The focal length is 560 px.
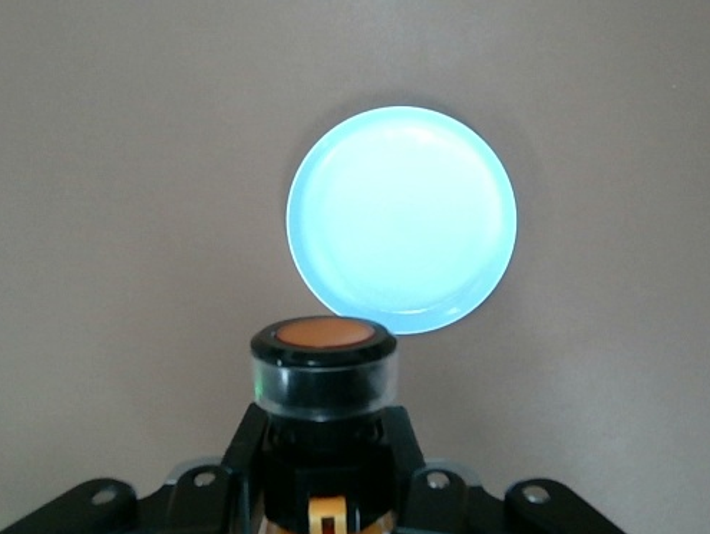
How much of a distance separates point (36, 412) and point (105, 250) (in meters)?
0.182

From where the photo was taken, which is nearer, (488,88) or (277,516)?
(277,516)

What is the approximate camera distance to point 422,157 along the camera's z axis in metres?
0.449

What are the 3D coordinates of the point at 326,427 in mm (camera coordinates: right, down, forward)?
(-6, 36, 127)

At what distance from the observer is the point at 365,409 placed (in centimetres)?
13.0

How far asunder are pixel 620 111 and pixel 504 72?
0.096 metres

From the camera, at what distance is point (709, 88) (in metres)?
0.418

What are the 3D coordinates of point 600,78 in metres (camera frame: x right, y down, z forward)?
(0.193, -0.148, 0.426)

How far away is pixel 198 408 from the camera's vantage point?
0.524 meters

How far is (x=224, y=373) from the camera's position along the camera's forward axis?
51.4 cm

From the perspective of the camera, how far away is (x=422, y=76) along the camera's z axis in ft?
1.446

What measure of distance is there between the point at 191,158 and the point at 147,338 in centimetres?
17.1

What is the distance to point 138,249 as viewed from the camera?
1.633 ft

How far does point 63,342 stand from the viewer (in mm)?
525

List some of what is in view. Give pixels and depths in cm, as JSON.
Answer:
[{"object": "orange switch", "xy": [326, 369], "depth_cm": 12.5}]

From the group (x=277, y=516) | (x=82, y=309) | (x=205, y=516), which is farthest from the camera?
(x=82, y=309)

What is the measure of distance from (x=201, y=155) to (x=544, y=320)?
1.064ft

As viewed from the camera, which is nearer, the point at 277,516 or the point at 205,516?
the point at 205,516
